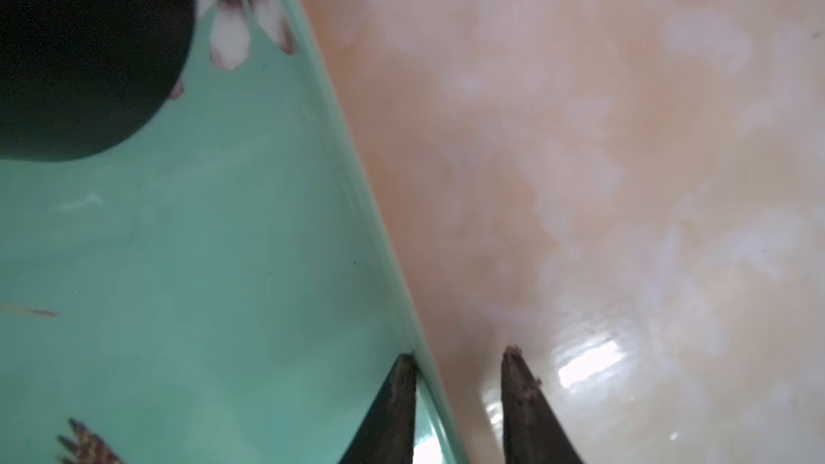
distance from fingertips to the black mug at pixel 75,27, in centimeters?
12.4 cm

